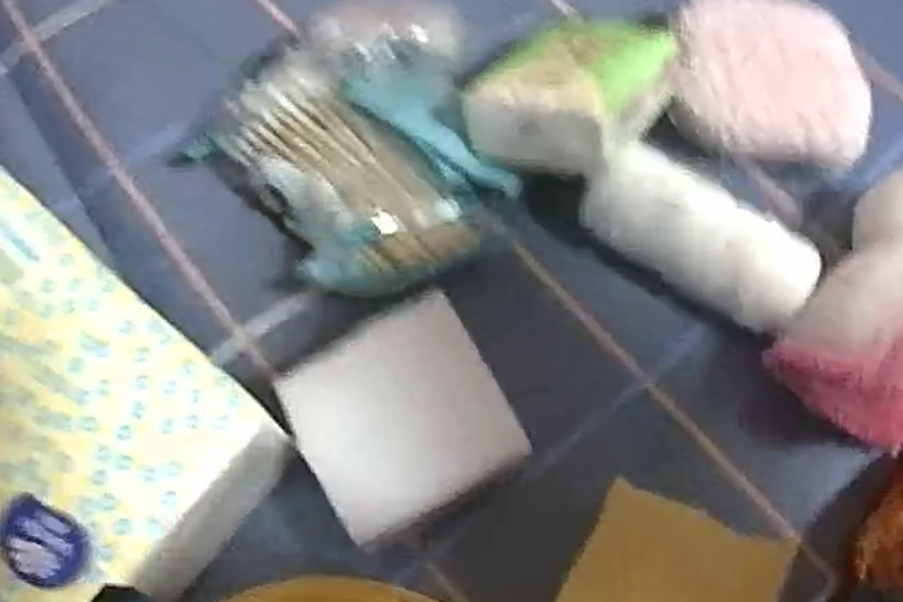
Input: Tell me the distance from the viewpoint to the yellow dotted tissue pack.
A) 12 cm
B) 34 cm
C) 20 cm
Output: C
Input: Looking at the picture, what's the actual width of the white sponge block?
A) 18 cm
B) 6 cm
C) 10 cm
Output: B
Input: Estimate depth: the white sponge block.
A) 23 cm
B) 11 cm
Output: A
